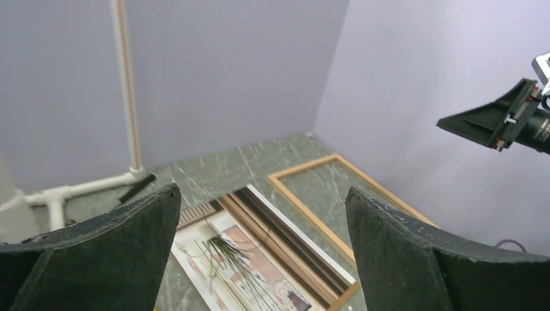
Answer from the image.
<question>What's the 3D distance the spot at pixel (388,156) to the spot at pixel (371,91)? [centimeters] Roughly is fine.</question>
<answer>Around 24 cm, point to point.</answer>
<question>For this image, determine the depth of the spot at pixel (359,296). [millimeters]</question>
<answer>Around 616 mm.</answer>
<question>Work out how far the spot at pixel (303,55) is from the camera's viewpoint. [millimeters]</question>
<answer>That's 971 mm.</answer>
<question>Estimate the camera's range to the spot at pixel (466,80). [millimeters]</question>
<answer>The depth is 735 mm.</answer>
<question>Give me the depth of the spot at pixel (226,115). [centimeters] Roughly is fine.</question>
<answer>About 92 cm.</answer>
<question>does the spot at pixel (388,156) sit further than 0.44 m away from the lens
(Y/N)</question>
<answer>Y</answer>
